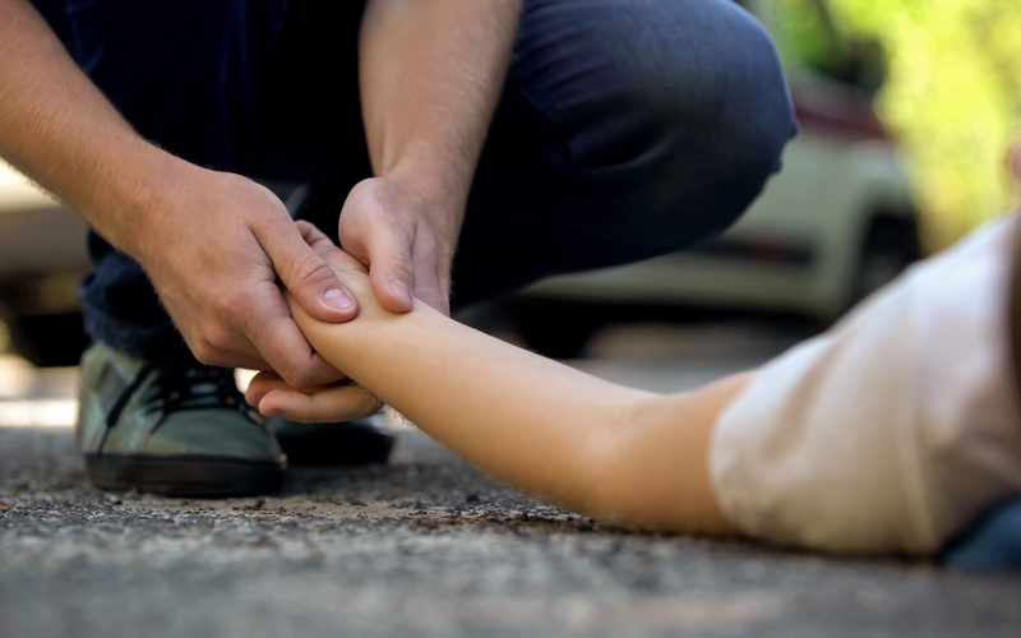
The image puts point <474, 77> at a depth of 1002 mm.
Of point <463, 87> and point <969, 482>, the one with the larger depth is point <463, 87>.
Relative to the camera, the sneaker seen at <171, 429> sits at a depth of 970 mm.
